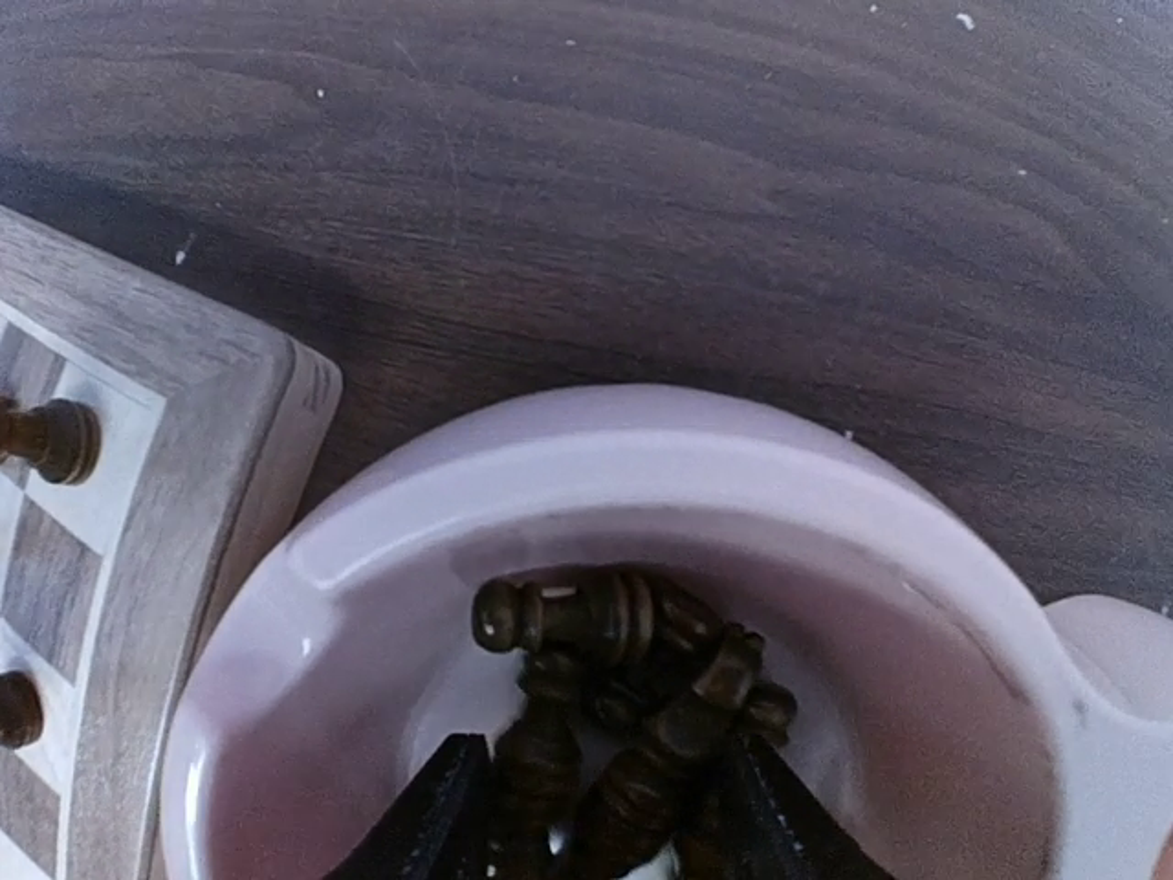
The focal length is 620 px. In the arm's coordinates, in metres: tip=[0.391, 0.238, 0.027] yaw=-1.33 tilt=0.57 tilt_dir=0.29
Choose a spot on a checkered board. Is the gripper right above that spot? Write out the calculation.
Checkered board: pixel (123, 563)
Spot straight below the gripper: (605, 767)
Error right in the image: about -0.089 m
Error up in the image: about 0.031 m
Image right, in the arm's axes = (cos(yaw), sin(yaw)) = (cos(-1.33), sin(-1.33)) = (0.238, -0.971)
Image up, in the arm's axes = (-sin(yaw), cos(yaw)) = (0.971, 0.238)
Move = error right * image right + error up * image up = -0.089 * (0.238, -0.971) + 0.031 * (0.971, 0.238) = (0.009, 0.094) m
Target = tip + move = (0.391, 0.238) + (0.009, 0.094) = (0.400, 0.332) m
Length of the move = sqrt(0.009^2 + 0.094^2) = 0.094 m
Lined up (within 0.02 m)? 0.094 >= 0.02, so no
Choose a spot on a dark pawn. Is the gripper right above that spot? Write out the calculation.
Dark pawn: pixel (539, 756)
Spot straight below the gripper: (605, 767)
Error right in the image: about -0.011 m
Error up in the image: about 0.003 m
Image right, in the arm's axes = (cos(yaw), sin(yaw)) = (cos(-1.33), sin(-1.33)) = (0.238, -0.971)
Image up, in the arm's axes = (-sin(yaw), cos(yaw)) = (0.971, 0.238)
Move = error right * image right + error up * image up = -0.011 * (0.238, -0.971) + 0.003 * (0.971, 0.238) = (0.000, 0.011) m
Target = tip + move = (0.391, 0.238) + (0.000, 0.011) = (0.391, 0.249) m
Length of the move = sqrt(0.000^2 + 0.011^2) = 0.011 m
Lined up (within 0.02 m)? 0.011 < 0.02, so yes
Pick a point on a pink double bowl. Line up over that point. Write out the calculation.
Pink double bowl: pixel (983, 732)
Spot straight below the gripper: (605, 767)
Error right in the image: about 0.054 m
Error up in the image: about 0.007 m
Image right, in the arm's axes = (cos(yaw), sin(yaw)) = (cos(-1.33), sin(-1.33)) = (0.238, -0.971)
Image up, in the arm's axes = (-sin(yaw), cos(yaw)) = (0.971, 0.238)
Move = error right * image right + error up * image up = 0.054 * (0.238, -0.971) + 0.007 * (0.971, 0.238) = (0.020, -0.051) m
Target = tip + move = (0.391, 0.238) + (0.020, -0.051) = (0.411, 0.187) m
Length of the move = sqrt(0.020^2 + (-0.051)^2) = 0.055 m
Lined up to begin with (within 0.02 m)? 0.055 >= 0.02, so no
